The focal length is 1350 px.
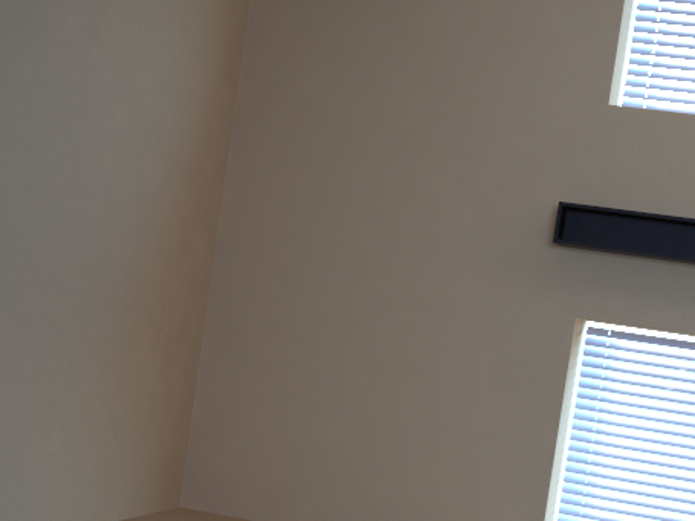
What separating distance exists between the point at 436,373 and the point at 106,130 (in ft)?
7.17

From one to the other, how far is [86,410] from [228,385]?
128cm

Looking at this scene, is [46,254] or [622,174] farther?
[622,174]

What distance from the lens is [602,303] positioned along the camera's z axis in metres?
7.14

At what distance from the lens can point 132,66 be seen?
666 cm

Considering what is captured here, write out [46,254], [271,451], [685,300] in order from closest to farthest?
[46,254], [685,300], [271,451]

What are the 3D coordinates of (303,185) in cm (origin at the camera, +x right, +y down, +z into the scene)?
(-24, -41, 770)

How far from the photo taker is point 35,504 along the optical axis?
20.5ft

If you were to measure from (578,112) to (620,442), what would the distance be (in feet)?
5.98

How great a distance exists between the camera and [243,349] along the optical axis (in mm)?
7728

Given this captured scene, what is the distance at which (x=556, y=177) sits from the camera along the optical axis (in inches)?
286

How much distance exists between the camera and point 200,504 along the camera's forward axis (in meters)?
7.73

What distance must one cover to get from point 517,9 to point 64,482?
341 cm

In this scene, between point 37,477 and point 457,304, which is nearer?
point 37,477

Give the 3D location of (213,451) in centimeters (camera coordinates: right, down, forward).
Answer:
(-76, 109, 773)

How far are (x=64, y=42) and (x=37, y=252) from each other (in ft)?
2.98

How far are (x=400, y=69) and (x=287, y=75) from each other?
65 centimetres

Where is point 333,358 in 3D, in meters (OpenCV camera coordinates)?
(-0.08, 0.54, 7.56)

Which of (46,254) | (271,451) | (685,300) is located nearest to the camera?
(46,254)

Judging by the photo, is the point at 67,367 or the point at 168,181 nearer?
the point at 67,367

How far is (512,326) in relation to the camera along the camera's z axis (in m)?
7.28

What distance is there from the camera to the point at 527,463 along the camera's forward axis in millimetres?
7186

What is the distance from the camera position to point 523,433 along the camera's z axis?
284 inches
